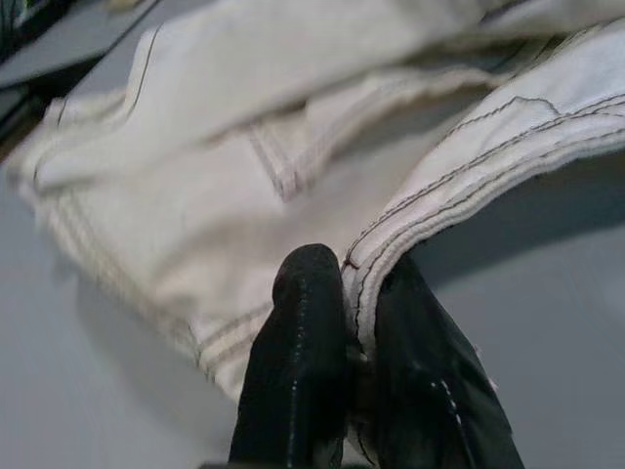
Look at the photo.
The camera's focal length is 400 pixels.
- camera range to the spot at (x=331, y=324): 6.5 cm
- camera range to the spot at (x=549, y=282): 11.1 cm
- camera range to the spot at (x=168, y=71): 22.2 cm
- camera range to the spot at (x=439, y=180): 9.2 cm
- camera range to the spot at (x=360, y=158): 14.4 cm
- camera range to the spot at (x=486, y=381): 6.4 cm
